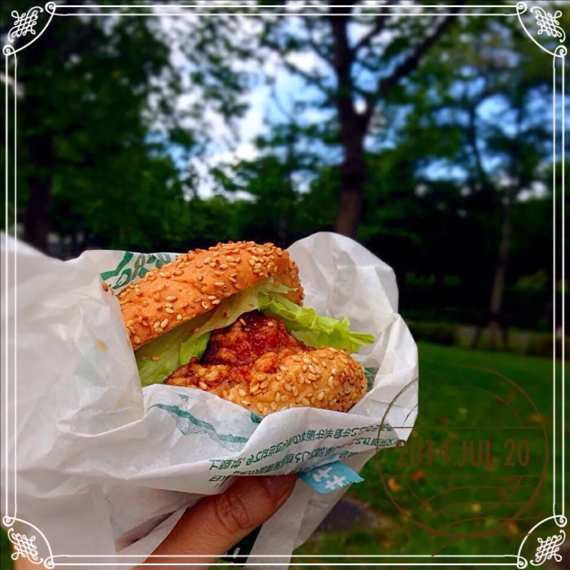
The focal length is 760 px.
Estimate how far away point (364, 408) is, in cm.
36.6
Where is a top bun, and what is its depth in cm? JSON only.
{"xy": [201, 286], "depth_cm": 35.9}
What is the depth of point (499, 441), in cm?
40.0
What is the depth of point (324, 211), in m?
0.46
